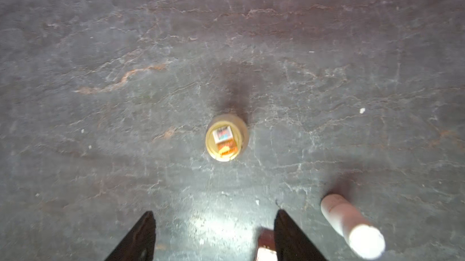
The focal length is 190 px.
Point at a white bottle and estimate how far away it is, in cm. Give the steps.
Location: (363, 237)
Endpoints: (342, 236), (362, 216)
Apparent size = sqrt((362 - 342)**2 + (236 - 216)**2) = 28 px
Real size ~ 2.9 cm
Depth = focal length * real size / apparent size = 190 * 2.9 / 28 = 19.7 cm
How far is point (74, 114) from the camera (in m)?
0.332
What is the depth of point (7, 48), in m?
0.359
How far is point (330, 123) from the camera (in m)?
0.261
